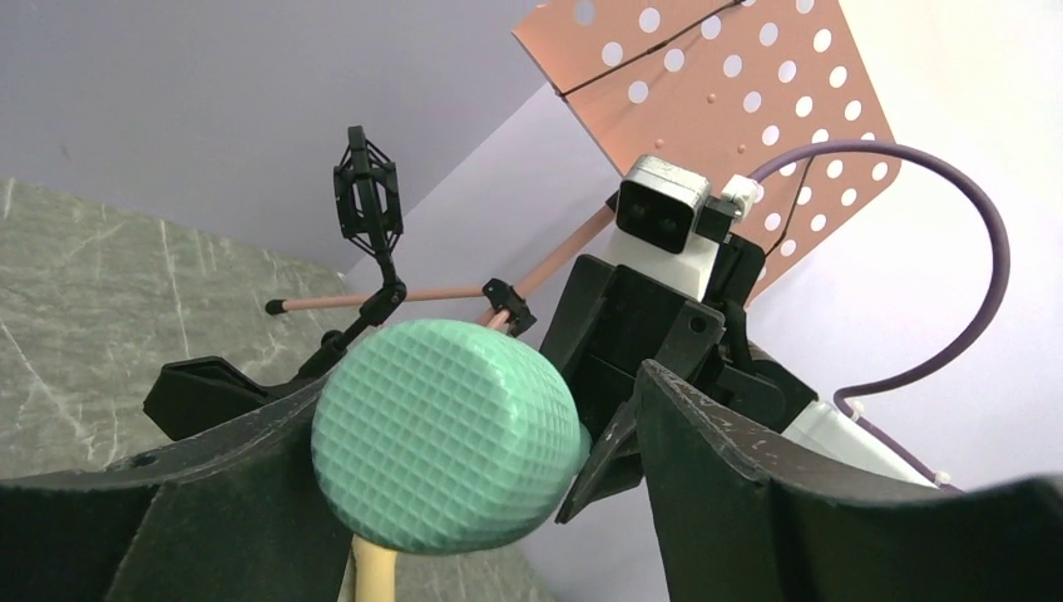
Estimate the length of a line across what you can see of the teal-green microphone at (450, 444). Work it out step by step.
Physical size ≈ 3.7 cm
Endpoints: (450, 320), (450, 553)
Apparent size = 553 − 320 = 233 px
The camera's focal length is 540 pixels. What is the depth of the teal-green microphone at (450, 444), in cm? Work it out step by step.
Depth = focal length × physical size / apparent size = 540 × 3.7 / 233 = 8.6 cm
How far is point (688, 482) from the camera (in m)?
0.100
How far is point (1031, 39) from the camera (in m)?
0.712
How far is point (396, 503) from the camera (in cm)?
8.4
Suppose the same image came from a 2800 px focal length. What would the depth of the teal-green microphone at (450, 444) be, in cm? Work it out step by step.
Depth = focal length × physical size / apparent size = 2800 × 3.7 / 233 = 44.5 cm
